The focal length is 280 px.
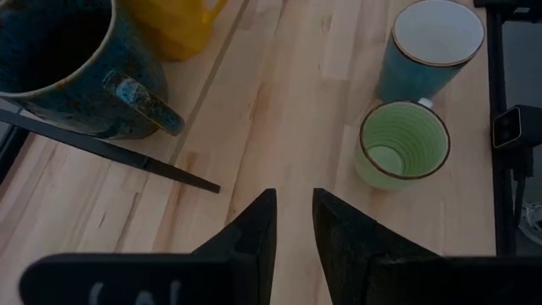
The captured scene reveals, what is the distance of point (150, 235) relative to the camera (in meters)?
0.379

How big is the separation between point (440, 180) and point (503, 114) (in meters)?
0.114

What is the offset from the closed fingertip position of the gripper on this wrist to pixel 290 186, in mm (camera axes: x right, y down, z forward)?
(15, 25, 273)

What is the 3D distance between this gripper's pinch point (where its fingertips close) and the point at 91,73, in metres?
0.144

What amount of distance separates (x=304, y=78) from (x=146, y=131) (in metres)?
0.276

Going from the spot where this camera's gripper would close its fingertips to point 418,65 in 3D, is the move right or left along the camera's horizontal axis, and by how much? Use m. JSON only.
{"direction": "right", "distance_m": 0.151}

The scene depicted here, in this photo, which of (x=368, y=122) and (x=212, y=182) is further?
(x=212, y=182)

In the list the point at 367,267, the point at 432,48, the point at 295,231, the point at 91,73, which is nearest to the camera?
the point at 367,267

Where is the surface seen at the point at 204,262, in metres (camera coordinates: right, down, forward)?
(-0.009, 0.014, 0.037)

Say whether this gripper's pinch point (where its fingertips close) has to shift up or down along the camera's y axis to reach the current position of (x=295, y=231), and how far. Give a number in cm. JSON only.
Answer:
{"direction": "down", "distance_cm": 8.1}

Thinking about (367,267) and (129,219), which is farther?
(129,219)

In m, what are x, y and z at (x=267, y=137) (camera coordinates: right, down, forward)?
(-0.009, -0.026, 0.411)

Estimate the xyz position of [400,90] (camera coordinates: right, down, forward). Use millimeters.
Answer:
(167, -85, 357)

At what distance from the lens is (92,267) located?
0.113ft

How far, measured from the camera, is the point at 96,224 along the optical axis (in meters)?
0.392

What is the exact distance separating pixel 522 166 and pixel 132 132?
42.8 centimetres

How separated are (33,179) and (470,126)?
663 millimetres

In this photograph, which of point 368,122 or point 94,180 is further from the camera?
point 94,180

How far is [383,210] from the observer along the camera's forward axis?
358 millimetres

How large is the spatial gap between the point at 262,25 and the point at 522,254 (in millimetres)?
498

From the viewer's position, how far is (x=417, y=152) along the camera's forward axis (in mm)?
321

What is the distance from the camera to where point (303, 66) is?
1.470 ft

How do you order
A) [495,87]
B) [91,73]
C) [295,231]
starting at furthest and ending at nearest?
[495,87], [295,231], [91,73]

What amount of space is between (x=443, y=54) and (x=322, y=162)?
19.0 centimetres

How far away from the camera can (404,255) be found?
58mm

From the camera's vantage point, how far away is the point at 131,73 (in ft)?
0.619

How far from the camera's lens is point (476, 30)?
0.296 meters
